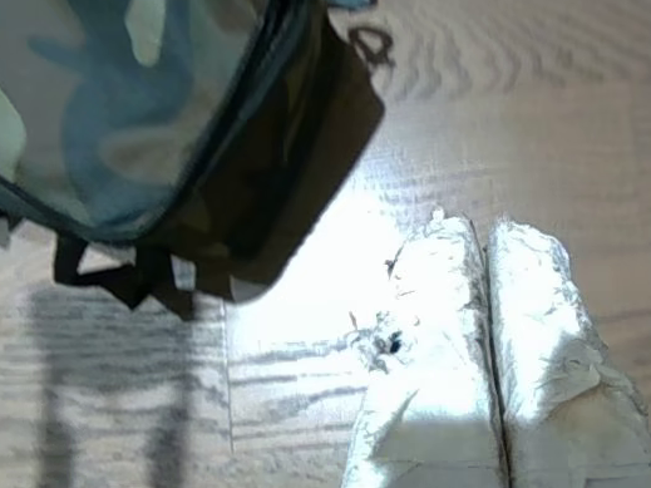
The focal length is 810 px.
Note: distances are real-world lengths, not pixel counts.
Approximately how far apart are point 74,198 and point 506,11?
35.6 centimetres

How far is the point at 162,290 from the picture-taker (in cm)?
64.5

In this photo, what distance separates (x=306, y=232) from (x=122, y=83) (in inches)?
7.66

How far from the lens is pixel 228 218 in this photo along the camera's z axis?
0.553 m

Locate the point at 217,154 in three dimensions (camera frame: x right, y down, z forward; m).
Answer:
(-0.060, -0.050, 0.483)

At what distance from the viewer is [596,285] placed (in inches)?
23.28

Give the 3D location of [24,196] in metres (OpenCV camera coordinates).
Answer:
(-0.172, -0.026, 0.493)

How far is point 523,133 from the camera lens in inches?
24.27

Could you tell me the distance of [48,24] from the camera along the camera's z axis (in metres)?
0.499

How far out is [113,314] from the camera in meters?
0.650

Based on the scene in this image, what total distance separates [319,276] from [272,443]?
0.428 feet

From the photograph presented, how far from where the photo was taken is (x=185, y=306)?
64.0 cm

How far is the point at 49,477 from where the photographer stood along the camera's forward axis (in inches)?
25.08

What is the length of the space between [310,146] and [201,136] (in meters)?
0.172

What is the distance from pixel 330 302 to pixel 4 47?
0.275 meters

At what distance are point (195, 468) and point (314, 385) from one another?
110 millimetres

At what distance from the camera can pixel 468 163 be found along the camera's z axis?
0.620 m

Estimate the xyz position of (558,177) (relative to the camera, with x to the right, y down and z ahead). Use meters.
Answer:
(0.178, -0.050, 0.607)
